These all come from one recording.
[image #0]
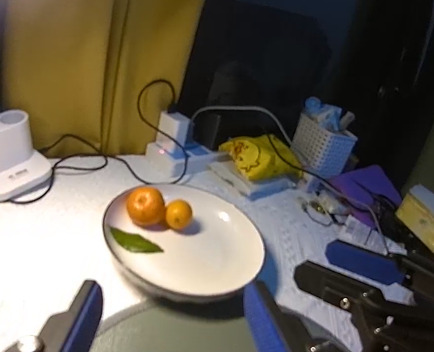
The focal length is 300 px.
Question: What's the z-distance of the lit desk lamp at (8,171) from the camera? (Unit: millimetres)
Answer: It's 320 mm away.

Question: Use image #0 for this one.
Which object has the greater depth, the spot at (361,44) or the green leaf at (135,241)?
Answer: The spot at (361,44) is farther.

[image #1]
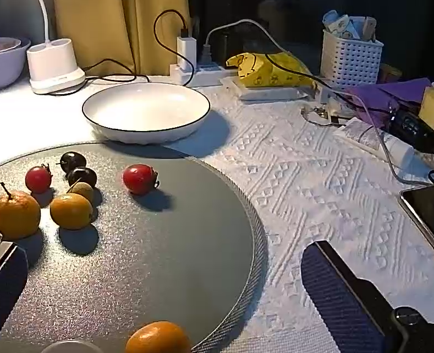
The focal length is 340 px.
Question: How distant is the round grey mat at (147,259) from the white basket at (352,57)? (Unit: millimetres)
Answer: The distance is about 499 mm.

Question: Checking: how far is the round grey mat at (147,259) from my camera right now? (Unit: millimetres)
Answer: About 260 mm from the camera.

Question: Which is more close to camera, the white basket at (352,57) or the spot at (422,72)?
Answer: That would be the white basket at (352,57).

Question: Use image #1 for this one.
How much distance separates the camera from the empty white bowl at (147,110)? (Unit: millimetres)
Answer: I'd say 486 mm.

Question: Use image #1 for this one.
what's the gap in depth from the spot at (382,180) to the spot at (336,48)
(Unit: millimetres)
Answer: 170 mm more distance.

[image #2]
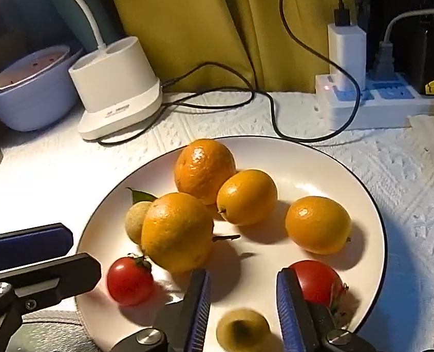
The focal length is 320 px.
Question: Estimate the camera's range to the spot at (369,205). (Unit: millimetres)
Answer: Approximately 161 mm.

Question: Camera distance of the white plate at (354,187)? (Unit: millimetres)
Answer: 175 mm or so.

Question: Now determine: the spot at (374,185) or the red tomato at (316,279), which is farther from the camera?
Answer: The spot at (374,185) lies farther out.

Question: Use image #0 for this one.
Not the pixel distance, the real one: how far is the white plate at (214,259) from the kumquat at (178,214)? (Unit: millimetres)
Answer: ~64 mm

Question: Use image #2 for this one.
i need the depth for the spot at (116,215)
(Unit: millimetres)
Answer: Around 208 mm.

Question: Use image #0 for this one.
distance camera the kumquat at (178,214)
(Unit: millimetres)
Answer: About 328 mm.

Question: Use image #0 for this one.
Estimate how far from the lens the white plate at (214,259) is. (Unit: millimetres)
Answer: The white plate at (214,259) sits about 320 mm away.

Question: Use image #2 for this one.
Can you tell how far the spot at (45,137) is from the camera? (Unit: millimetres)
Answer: It's 362 mm away.

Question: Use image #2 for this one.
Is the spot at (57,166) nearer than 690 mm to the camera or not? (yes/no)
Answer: Yes.

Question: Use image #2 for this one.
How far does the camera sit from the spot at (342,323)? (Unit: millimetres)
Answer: Approximately 123 mm.

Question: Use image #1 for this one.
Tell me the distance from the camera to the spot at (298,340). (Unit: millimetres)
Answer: The depth is 214 mm.

